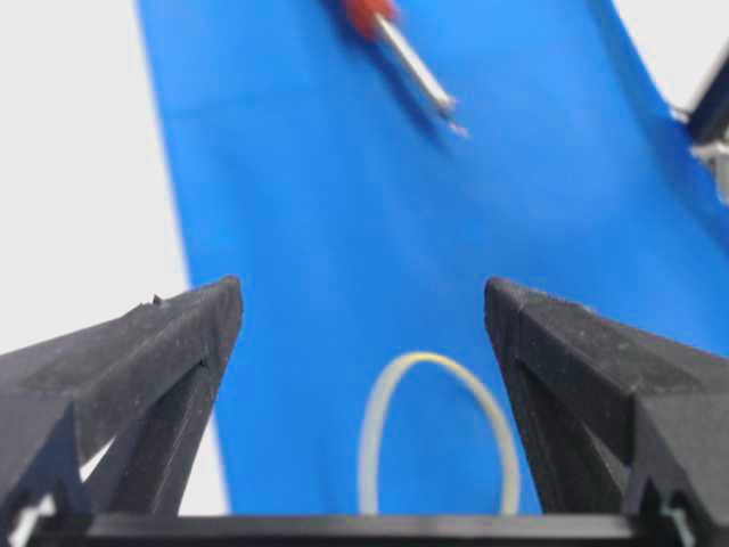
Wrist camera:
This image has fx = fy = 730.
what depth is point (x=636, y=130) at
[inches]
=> Point (x=636, y=130) sits about 16.1 in away.
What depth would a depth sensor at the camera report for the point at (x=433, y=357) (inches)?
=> The depth is 14.1 in.
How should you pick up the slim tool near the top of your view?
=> Grip it by its handle, keeping clear of the tip.
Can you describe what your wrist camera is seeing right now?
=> I'm looking down at a blue mat or cloth lying on a white surface, with my two dark gripper fingers at the lower left and right. A slim tool with a red handle and a metal shaft lies near the top, and a pale, curved loop sits between my fingers. Something dark and metallic is partly visible at the right edge.
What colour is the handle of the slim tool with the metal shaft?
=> Red.
